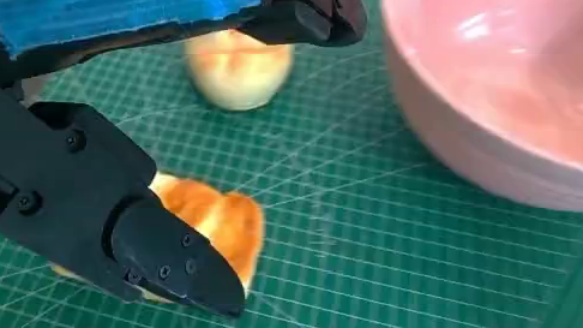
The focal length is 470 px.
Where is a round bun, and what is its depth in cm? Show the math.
Position in the image: (238, 71)
Endpoints: (188, 70), (289, 70)
Apparent size = 289 - 188 = 101 px
True size ≈ 6.7 cm
Distance from the camera = focal length * true size / apparent size = 470 * 6.7 / 101 = 31.2 cm
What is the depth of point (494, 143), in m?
0.202
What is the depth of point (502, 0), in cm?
32.7
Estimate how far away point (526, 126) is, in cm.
30.6
